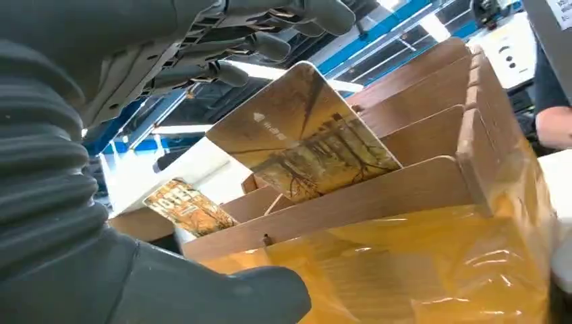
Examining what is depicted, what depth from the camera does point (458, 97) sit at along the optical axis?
0.580 feet

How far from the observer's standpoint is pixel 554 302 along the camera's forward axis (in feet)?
0.270

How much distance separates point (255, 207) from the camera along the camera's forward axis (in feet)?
0.628

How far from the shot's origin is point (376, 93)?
24.3cm

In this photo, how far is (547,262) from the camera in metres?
0.091

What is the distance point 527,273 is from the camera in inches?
3.12

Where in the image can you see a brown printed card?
(304, 142)

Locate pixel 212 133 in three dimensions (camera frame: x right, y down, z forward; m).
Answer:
(-0.027, -0.011, 0.110)

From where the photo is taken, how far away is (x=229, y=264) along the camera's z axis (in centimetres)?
17.6

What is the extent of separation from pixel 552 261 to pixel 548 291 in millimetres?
19

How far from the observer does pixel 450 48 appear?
0.203 m

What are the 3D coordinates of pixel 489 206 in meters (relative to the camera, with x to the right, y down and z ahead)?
(0.057, 0.012, 0.081)
